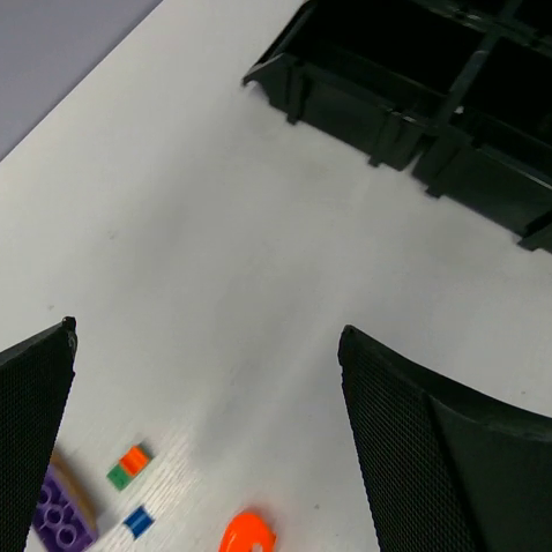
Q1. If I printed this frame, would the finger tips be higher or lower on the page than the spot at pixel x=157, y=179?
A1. Lower

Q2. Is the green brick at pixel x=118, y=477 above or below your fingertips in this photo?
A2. Below

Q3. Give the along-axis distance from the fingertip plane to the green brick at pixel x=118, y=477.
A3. 16mm

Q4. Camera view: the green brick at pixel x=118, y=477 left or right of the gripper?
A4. Left

